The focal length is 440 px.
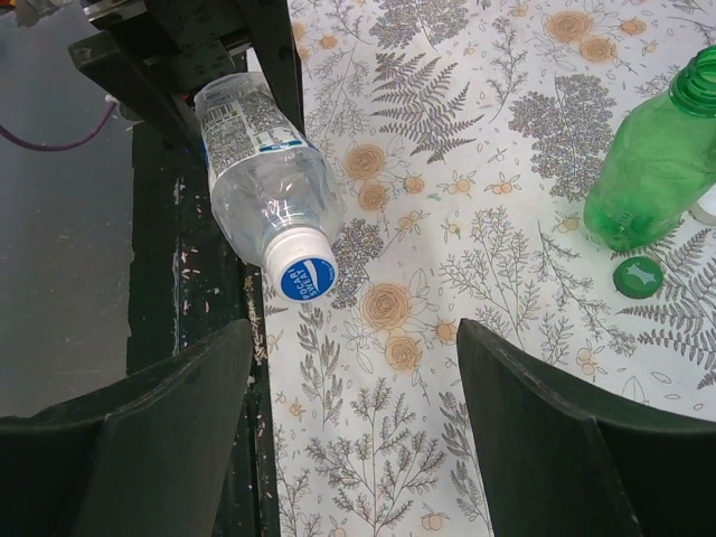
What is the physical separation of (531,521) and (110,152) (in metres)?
0.581

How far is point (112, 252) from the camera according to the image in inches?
18.29

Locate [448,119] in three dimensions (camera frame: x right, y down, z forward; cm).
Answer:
(8.5, -14.7, 41.7)

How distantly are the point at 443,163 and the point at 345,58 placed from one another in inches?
7.13

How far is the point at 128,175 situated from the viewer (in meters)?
0.500

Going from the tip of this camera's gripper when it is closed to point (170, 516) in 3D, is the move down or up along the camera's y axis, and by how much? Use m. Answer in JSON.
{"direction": "down", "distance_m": 0.029}

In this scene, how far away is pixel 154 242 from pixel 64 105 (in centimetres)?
28.9

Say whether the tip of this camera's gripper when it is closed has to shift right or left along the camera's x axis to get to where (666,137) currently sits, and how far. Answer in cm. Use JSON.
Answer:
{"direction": "right", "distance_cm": 16.5}

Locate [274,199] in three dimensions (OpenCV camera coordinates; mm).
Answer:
(-39, -35, 206)

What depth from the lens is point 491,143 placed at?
0.396 m

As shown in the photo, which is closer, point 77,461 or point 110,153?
point 77,461

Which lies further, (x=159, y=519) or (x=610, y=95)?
(x=610, y=95)

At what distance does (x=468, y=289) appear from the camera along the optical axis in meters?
0.355

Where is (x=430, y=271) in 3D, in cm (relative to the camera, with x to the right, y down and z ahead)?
(6.0, -0.2, 36.8)

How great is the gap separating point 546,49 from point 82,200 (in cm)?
52.5

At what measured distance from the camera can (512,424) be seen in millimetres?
96

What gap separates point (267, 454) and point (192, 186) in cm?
28.7

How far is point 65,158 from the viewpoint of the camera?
539 mm

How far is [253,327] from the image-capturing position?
0.407 meters

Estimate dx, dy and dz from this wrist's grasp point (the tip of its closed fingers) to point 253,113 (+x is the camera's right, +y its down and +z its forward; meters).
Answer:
(-0.056, -0.107, 0.092)

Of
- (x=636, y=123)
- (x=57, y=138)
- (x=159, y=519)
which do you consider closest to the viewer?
(x=159, y=519)

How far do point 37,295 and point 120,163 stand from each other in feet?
0.564

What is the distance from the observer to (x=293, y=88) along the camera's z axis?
0.245 metres

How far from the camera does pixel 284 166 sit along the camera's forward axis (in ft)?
0.696

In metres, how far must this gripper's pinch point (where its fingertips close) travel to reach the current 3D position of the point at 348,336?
0.219

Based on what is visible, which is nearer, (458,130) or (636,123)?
(636,123)

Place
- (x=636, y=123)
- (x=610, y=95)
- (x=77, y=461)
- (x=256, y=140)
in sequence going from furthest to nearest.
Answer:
(x=610, y=95), (x=636, y=123), (x=256, y=140), (x=77, y=461)
